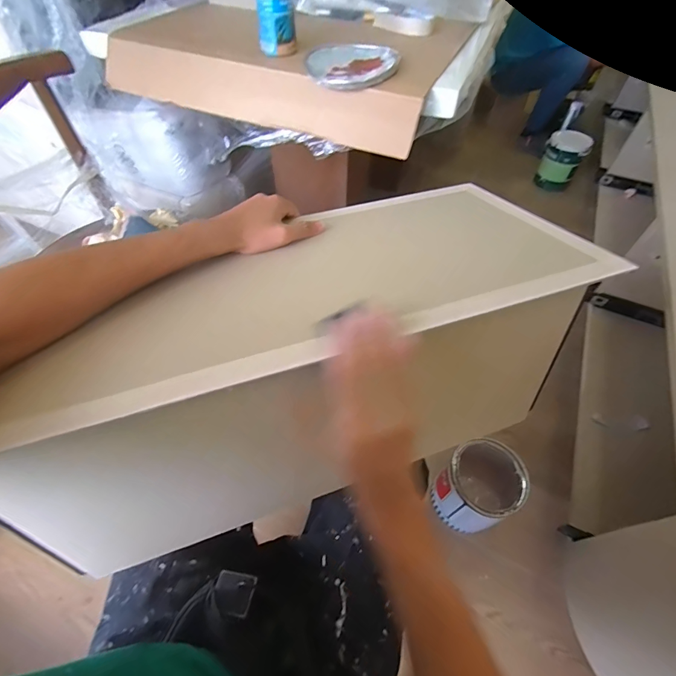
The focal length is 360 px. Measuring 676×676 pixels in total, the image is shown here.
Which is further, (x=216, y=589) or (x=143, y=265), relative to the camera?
(x=216, y=589)

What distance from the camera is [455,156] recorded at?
197.0 centimetres

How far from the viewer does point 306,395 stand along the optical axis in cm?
31.2

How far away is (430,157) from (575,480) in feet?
5.777

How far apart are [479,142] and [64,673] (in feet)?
7.853

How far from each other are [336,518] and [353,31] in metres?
0.916

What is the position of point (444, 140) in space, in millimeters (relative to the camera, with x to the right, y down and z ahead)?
(570, -1057, 1914)

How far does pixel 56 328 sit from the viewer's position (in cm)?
32.4

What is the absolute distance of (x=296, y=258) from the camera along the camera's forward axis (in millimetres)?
469

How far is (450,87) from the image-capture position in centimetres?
55.6

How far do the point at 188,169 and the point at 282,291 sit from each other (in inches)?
27.79

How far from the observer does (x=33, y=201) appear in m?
0.797

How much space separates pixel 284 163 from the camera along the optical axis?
1.034 metres

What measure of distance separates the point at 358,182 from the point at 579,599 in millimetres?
1182

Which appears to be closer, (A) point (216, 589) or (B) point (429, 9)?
(A) point (216, 589)

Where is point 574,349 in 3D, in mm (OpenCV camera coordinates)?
(683, 32, 1034)

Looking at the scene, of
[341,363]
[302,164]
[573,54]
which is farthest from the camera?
[573,54]

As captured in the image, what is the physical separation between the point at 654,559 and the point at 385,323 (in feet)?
2.092

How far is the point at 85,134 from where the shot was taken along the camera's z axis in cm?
83.8

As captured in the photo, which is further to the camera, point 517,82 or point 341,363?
point 517,82

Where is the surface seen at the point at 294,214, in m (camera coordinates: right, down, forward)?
(-0.063, -0.178, 0.515)

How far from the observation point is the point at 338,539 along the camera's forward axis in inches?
19.84

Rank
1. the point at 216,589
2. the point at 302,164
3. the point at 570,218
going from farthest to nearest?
1. the point at 570,218
2. the point at 302,164
3. the point at 216,589
